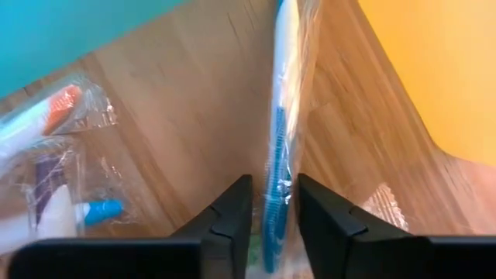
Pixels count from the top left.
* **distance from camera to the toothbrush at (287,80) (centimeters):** 9.1
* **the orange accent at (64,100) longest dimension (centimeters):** 2.0
